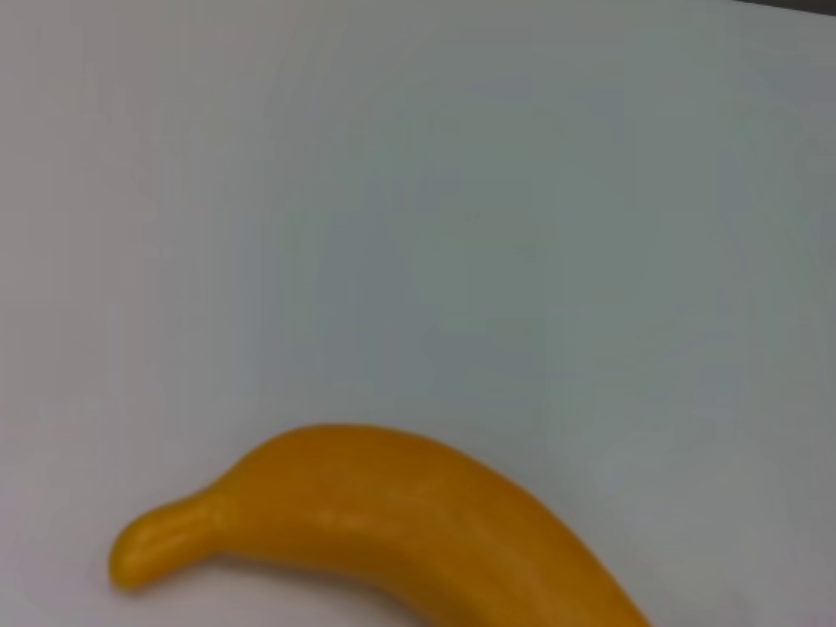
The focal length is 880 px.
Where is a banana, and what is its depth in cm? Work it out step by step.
Position in the image: (389, 510)
Edge pixels: (379, 587), (398, 431)
Span in pixels = √((398 - 379)² + (587 - 431)²) = 157 px
Physical span ≈ 3.8 cm
Distance = focal length · physical span / span in pixels = 880 · 3.8 / 157 = 21.3 cm
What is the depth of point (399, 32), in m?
0.401
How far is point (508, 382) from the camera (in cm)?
27.0
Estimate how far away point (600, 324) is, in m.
0.293
